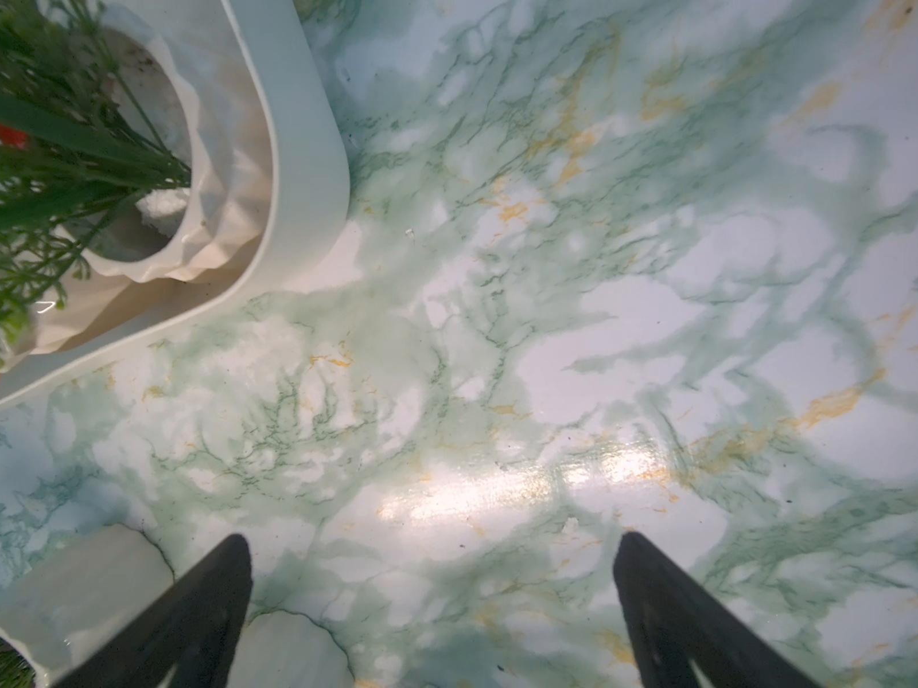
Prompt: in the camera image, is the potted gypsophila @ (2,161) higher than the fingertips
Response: yes

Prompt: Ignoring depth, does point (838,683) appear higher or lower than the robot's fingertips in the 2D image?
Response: lower

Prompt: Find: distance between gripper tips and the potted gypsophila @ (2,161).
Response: 13.7cm

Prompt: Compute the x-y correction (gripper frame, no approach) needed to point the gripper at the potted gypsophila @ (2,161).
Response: left by 10.3cm, then up by 8.2cm

